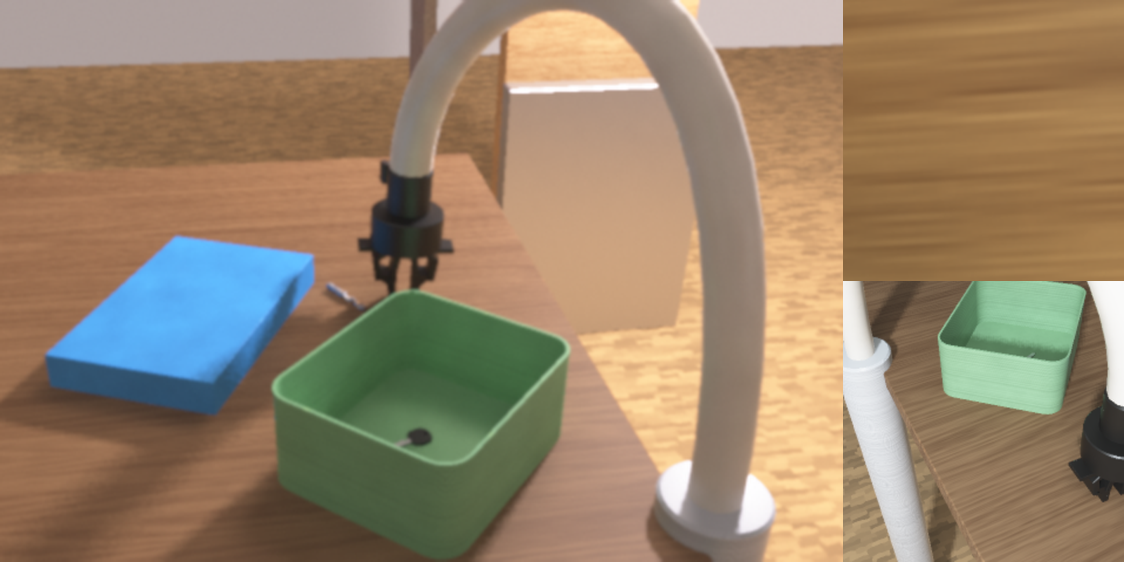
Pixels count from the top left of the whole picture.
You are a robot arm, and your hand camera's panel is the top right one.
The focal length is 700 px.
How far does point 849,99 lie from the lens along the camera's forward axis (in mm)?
107

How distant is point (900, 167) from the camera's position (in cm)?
10.8

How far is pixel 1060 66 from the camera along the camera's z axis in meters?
0.103

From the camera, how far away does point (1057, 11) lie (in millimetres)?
102

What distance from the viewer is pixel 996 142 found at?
0.348ft
